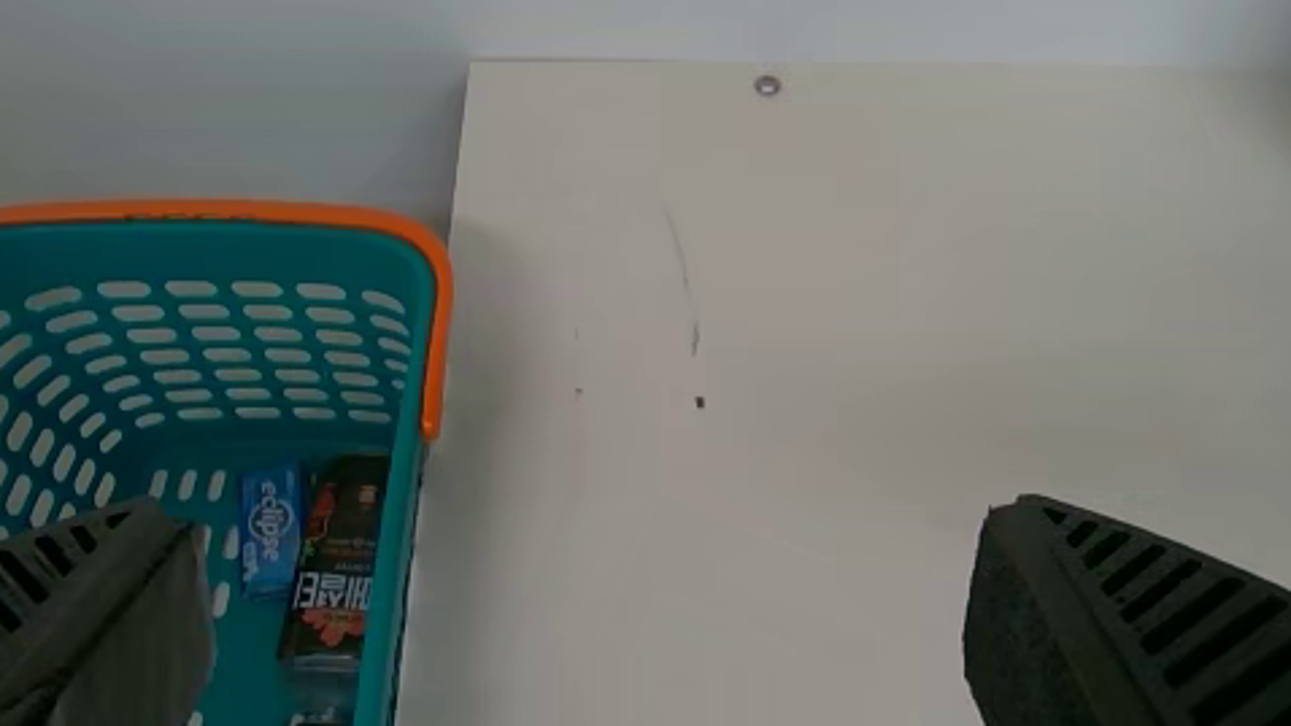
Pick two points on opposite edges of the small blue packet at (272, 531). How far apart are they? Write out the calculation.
Real size ≈ 7.5 cm
Opposite edges: (272, 468), (272, 597)
Size in pixels = 597 − 468 = 129 px
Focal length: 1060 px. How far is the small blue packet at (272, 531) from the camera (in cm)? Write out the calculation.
Depth = focal length × real size / size in pixels = 1060 × 7.5 / 129 = 61.6 cm
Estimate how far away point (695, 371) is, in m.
0.512
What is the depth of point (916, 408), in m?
0.503
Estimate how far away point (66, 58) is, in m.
0.594
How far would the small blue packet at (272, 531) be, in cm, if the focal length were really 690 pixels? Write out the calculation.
Depth = focal length × real size / size in pixels = 690 × 7.5 / 129 = 40.1 cm
